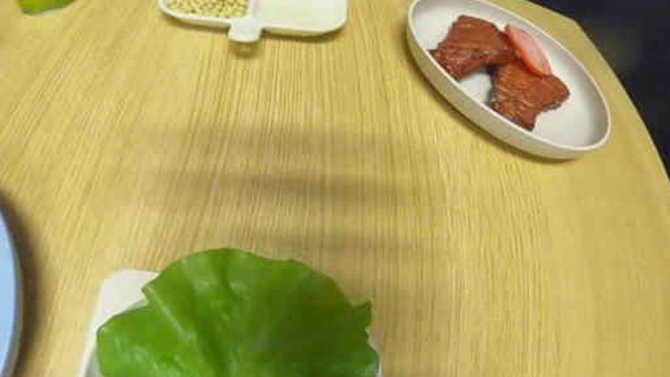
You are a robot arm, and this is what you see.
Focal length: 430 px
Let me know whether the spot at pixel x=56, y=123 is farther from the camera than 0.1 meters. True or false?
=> True
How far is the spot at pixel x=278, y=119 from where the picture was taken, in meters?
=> About 0.280 meters
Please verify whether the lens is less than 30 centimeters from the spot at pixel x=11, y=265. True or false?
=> True
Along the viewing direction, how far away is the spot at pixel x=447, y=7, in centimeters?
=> About 38.2 centimeters
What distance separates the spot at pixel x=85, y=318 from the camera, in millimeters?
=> About 181 millimeters
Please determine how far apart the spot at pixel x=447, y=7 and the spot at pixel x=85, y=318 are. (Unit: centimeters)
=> About 42.5 centimeters
